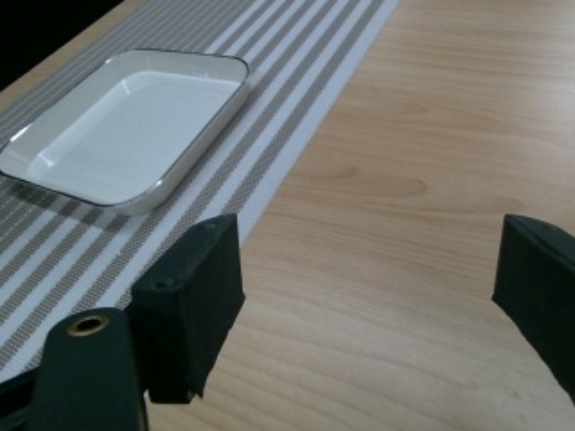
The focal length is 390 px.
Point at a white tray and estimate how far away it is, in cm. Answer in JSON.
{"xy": [126, 123], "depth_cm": 30.2}
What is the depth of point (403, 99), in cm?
26.4
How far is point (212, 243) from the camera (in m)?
0.081
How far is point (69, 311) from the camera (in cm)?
20.6
